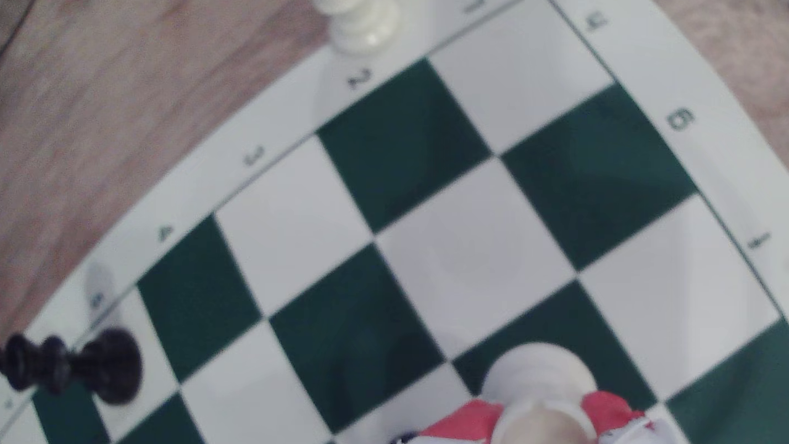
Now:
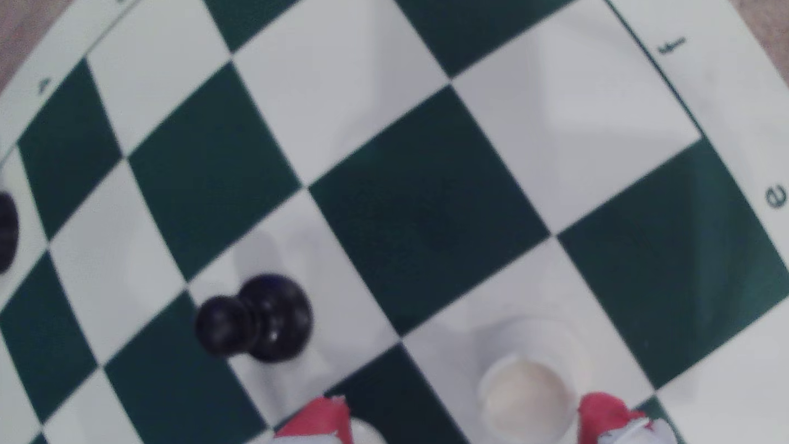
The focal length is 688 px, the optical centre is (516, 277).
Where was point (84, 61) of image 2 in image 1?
[212, 217]
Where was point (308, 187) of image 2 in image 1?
[454, 361]
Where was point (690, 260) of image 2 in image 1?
[771, 417]
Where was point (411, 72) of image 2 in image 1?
[544, 264]
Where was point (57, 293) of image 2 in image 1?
[190, 431]
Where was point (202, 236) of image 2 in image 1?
[352, 397]
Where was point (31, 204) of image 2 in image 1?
[156, 345]
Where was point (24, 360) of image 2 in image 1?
out of view
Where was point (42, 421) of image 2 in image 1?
out of view
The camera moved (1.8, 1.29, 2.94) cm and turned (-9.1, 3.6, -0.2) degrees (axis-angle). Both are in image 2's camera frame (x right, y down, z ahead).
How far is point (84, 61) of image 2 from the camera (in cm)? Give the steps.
Match in image 1: (212, 217)
Lens distortion: too large to triangulate
Depth ≈ 14.0 cm
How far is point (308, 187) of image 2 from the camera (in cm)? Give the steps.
Match in image 1: (454, 361)
Lens distortion: too large to triangulate
Depth ≈ 13.7 cm
